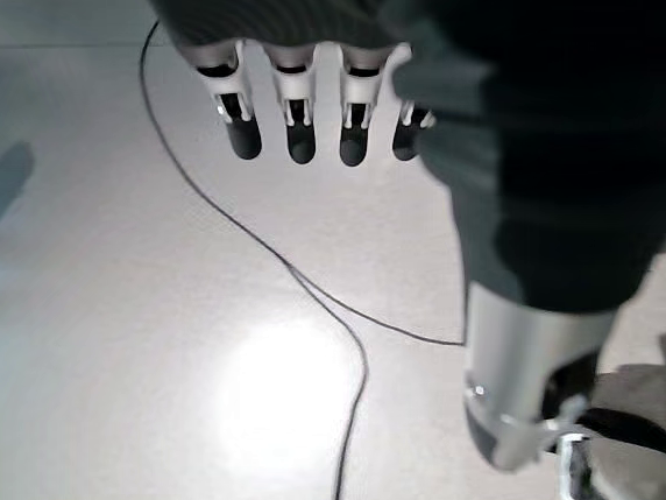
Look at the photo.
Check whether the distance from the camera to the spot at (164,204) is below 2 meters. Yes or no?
yes
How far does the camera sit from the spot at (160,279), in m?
About 0.692 meters.
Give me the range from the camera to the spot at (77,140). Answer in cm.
Maybe 85.9 centimeters.
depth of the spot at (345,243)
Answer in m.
Roughly 0.655 meters.
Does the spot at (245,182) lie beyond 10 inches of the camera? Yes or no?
yes
